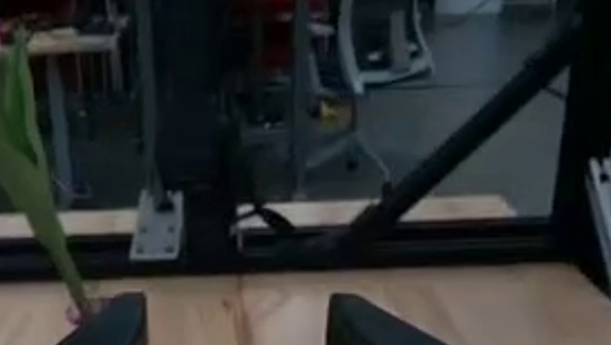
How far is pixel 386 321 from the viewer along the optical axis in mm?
98

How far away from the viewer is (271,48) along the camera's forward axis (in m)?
3.361

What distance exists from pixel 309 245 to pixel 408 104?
3.264 m

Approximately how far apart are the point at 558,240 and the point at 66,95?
8.581ft

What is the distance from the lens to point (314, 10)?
3.162 m

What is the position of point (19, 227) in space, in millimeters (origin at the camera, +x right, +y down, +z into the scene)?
(-332, 63, 800)

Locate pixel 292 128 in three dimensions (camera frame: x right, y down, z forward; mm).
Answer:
(-68, -180, 3085)

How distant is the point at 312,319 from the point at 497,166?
2.710 metres

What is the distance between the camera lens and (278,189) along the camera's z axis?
2.983 meters

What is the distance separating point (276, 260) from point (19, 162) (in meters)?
0.449

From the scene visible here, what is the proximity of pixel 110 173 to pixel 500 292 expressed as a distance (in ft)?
8.802

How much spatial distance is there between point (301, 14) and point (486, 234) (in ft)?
7.095

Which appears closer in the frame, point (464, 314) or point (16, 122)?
point (16, 122)

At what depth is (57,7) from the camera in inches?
132.03

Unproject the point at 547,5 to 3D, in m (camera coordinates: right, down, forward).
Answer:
(1.731, -1.214, 5.730)

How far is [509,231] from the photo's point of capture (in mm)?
800

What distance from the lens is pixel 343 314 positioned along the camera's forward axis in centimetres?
10.1

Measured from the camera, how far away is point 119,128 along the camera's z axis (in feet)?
12.120

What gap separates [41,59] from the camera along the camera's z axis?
2879 millimetres
